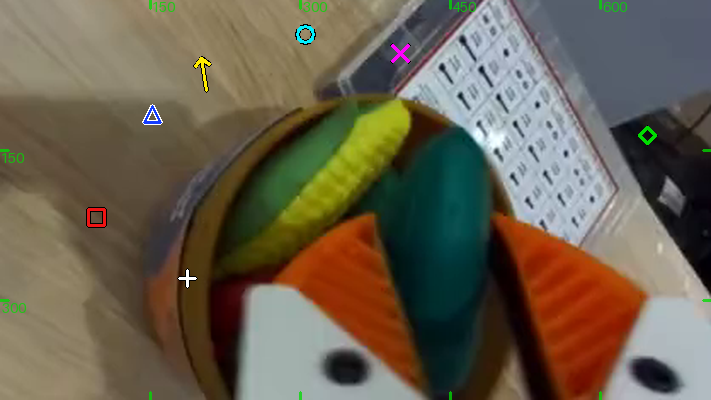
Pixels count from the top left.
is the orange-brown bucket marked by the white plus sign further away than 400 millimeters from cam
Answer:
No.
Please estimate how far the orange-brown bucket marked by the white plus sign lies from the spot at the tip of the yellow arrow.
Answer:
I'd say 139 millimeters.
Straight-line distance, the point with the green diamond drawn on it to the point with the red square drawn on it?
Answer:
~2109 millimeters
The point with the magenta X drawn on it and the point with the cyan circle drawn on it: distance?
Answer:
Roughly 48 millimeters in a straight line.
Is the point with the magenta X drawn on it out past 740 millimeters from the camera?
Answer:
No.
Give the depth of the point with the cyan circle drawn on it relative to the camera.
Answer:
It's roughly 309 millimeters from the lens.
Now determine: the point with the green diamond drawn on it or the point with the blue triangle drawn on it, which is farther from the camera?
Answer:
The point with the green diamond drawn on it is farther.
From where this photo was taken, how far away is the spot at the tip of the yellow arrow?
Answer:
Roughly 277 millimeters from the viewpoint.
